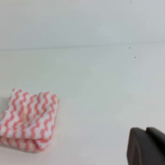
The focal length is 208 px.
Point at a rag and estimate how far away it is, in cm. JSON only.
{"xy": [27, 120], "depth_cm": 33.0}
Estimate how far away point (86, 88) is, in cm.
44.3
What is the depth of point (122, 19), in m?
0.573
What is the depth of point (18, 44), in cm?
60.7
